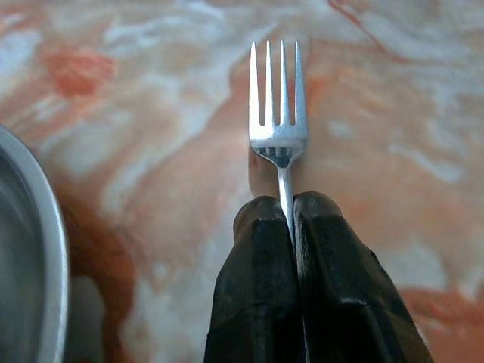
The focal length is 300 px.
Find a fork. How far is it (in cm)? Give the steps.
Position in the image: (281, 143)
Edges: (250, 144), (308, 144)
Span in pixels = 308 - 250 = 58 px
Physical span ~ 2.5 cm
Distance from the camera = focal length * physical span / span in pixels = 300 * 2.5 / 58 = 12.9 cm
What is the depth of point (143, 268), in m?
0.109
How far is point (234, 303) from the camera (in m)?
0.059
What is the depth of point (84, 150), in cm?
13.9
